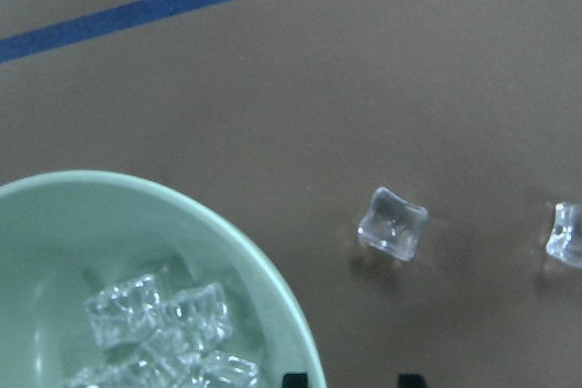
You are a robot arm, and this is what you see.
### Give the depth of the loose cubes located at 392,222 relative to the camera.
178 mm

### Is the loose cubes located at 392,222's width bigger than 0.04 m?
no

